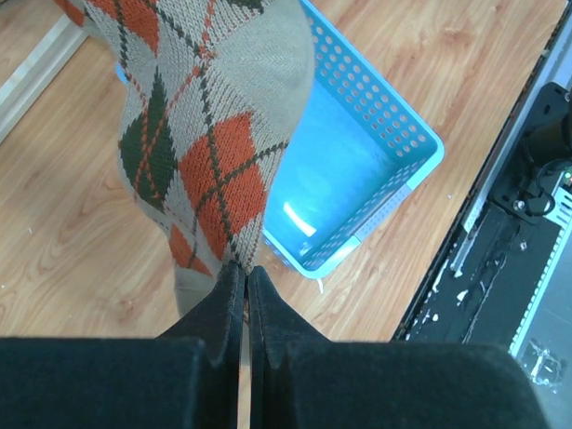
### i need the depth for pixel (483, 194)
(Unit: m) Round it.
I'd estimate 0.54 metres.

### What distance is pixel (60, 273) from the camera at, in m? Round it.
That's 0.41 metres.

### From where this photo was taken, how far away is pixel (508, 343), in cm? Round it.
The depth is 50 centimetres.

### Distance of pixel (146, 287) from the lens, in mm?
Roughly 430 millimetres from the viewpoint.

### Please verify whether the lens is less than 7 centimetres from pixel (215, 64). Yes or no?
no

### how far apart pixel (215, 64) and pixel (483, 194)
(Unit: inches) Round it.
The distance is about 19 inches.

